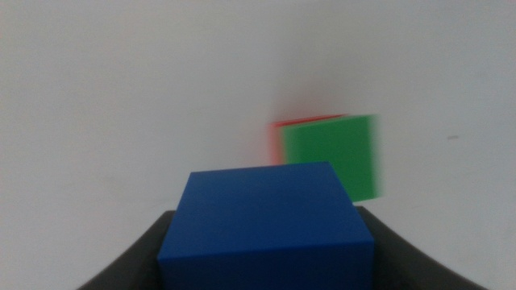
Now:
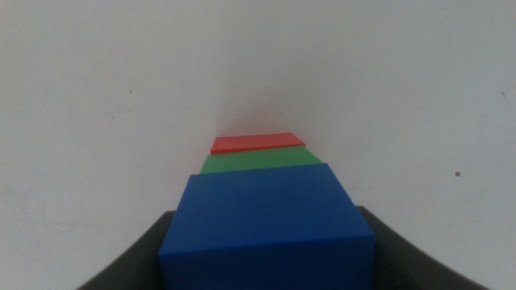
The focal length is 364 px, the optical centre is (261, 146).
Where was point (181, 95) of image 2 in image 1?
[241, 96]
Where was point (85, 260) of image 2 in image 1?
hidden
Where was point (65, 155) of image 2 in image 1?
[155, 149]
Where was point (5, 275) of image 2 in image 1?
[108, 252]
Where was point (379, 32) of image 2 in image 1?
[385, 39]
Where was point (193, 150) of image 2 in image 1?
[253, 138]
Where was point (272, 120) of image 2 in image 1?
[311, 110]
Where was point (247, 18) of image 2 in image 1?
[287, 35]
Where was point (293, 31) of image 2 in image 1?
[322, 42]
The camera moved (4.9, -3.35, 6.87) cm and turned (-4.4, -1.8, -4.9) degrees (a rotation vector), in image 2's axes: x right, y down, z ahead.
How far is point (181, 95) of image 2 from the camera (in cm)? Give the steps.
In image 1: (241, 96)
Lens distortion: small
Corrected for the turn = (241, 96) rotated by (4.4, 1.8, 4.9) degrees = (258, 66)
Shift in x = 258 − 181 = 77 px
Pixels from centre = 258 − 261 = -3 px
Depth = (focal length × move right − pixels from centre × move ahead) ÷ shift = (364 × 4.9 − (-3) × 6.87) ÷ 77 = (1783.6 − (-20.61)) ÷ 77 = 1804.21 ÷ 77 = 23.4 cm
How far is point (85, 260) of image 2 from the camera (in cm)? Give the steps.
In image 1: hidden, so can't triangulate
Depth by eye ≈ 24.6 cm
